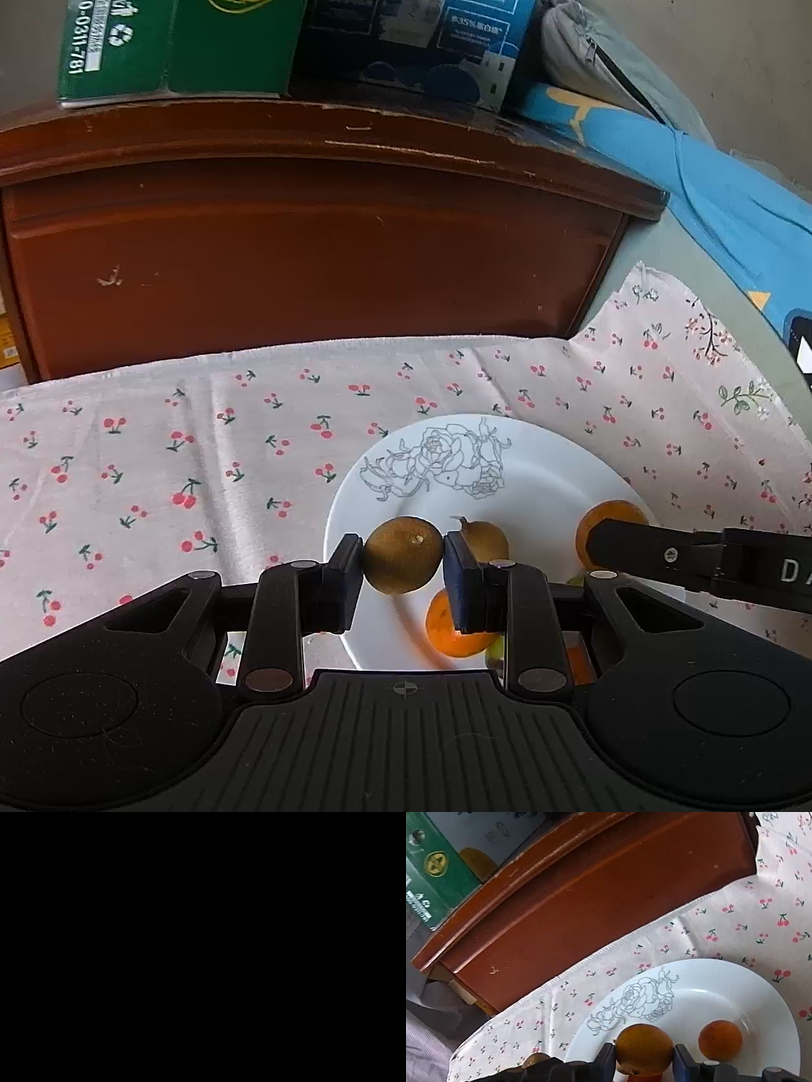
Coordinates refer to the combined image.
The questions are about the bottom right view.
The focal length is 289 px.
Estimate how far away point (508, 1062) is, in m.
0.334
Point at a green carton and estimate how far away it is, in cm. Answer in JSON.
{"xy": [414, 850], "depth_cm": 21.6}
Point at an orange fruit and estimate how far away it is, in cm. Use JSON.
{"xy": [643, 1050], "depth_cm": 13.6}
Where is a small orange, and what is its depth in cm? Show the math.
Location: (719, 1039)
Edge pixels: (697, 1040), (742, 1040)
Size in pixels = 742 - 697 = 45 px
Actual size ~ 3.1 cm
Distance from the camera = focal length * actual size / size in pixels = 289 * 3.1 / 45 = 19.9 cm
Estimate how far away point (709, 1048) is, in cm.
18.8
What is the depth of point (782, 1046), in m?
0.176
